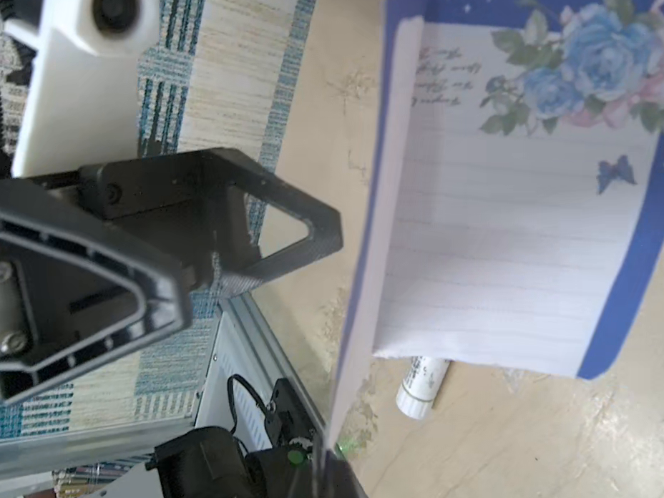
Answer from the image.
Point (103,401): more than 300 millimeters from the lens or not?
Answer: yes
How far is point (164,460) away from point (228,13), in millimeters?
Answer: It comes to 443 millimeters.
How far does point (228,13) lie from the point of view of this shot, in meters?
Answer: Maybe 0.546 meters.
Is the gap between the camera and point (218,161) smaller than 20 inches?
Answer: yes
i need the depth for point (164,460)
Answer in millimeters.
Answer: Around 413 millimeters.
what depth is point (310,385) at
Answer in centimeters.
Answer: Maybe 50.3 centimeters.
